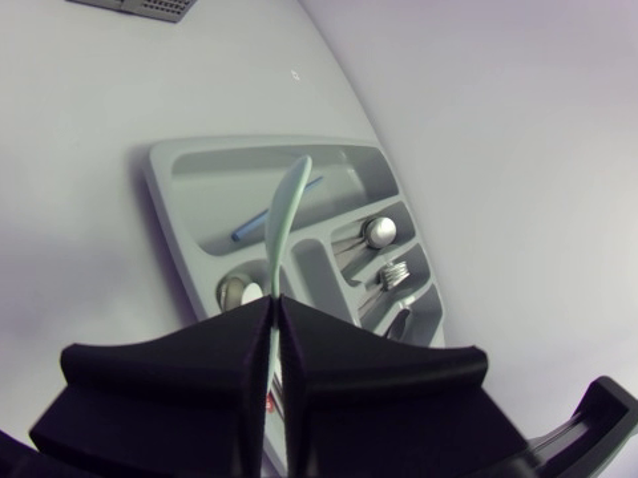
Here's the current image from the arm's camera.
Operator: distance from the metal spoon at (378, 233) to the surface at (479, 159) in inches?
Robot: 13.3 inches
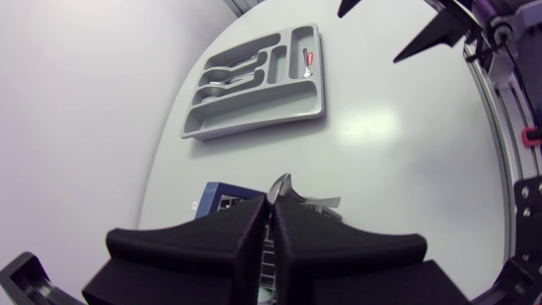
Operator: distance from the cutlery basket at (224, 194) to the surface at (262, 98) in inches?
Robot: 13.1 inches
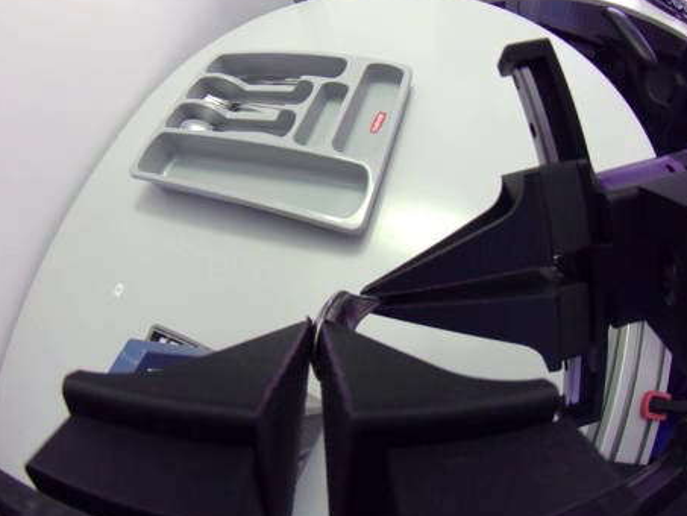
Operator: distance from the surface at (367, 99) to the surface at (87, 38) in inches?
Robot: 22.1 inches
